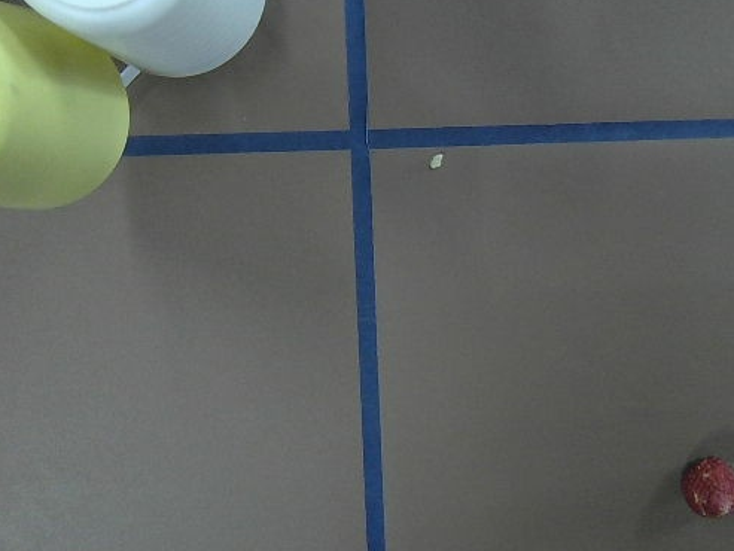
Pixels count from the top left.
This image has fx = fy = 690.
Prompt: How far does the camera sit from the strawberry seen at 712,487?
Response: About 35.1 centimetres from the camera.

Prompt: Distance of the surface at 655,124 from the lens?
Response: That's 35.1 centimetres.

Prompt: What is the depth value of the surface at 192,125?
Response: Looks like 34.6 centimetres.

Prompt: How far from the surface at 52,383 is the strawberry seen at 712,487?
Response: Best guess: 34.2 centimetres.

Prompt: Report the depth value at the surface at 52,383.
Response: Looks like 36.2 centimetres.

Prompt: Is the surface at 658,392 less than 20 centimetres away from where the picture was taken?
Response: no

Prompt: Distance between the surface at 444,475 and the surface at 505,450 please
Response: It's about 3.6 centimetres.

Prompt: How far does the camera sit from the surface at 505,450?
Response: 37.3 centimetres from the camera.

